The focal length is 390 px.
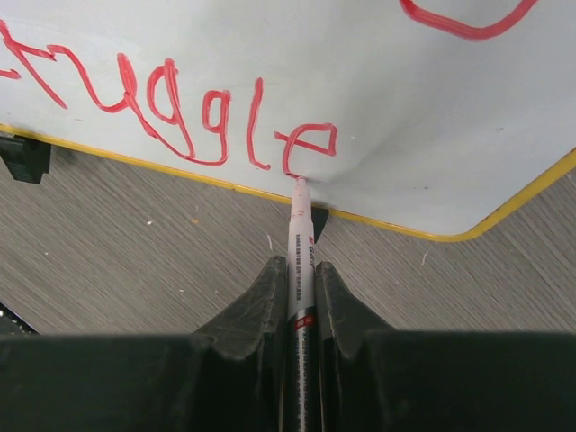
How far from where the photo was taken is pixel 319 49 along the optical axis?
4.42 inches

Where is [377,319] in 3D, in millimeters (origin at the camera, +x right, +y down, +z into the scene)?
(21, 24, 87)

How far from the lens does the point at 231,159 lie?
0.181 metres

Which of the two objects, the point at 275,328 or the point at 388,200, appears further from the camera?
the point at 388,200

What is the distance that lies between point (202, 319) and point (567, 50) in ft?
0.794

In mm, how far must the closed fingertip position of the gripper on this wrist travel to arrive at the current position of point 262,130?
56

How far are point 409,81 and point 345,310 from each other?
0.229 feet

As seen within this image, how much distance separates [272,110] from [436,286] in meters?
0.160

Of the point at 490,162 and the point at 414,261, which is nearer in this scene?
the point at 490,162

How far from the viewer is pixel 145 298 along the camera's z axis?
0.266 m

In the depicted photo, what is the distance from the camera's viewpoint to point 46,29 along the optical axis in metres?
0.135

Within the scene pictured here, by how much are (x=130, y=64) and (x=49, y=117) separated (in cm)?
7.4

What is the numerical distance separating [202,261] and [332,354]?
198mm

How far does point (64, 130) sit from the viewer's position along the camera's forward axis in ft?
0.639

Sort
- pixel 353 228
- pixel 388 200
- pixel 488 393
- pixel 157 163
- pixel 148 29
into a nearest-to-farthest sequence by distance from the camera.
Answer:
pixel 488 393
pixel 148 29
pixel 388 200
pixel 157 163
pixel 353 228

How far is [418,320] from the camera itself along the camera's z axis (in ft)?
0.809

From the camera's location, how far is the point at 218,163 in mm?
188

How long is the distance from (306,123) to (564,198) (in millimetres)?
168

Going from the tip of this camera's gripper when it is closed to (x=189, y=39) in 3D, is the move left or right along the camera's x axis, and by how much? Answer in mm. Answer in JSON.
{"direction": "left", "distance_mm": 36}

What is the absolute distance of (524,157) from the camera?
0.129 metres

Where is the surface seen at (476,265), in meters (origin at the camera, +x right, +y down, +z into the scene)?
(0.115, 0.030, 0.231)

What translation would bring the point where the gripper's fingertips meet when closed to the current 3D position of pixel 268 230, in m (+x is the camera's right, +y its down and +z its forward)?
(-0.017, -0.011, 0.091)

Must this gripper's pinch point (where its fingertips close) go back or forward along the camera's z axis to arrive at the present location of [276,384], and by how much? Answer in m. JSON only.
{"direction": "back", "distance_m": 0.055}

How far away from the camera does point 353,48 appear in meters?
0.109

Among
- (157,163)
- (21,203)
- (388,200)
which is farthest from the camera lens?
(21,203)

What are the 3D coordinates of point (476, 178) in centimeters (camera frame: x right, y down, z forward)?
(7.3, -1.4, 14.7)
